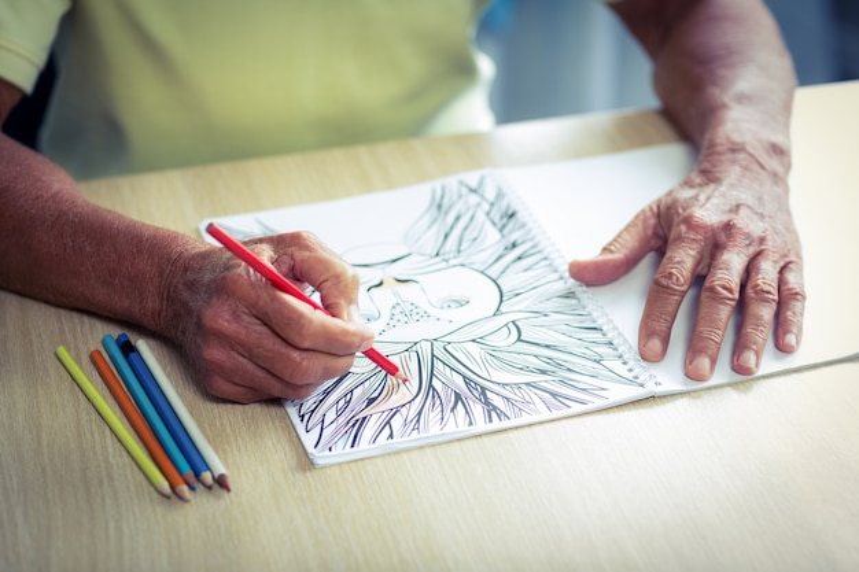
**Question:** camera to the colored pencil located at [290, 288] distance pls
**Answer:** The depth is 39.1 inches.

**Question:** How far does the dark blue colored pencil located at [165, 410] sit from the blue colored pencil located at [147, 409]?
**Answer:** Just about 0.4 inches.

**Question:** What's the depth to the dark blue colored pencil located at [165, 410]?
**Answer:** 39.1 inches, roughly.

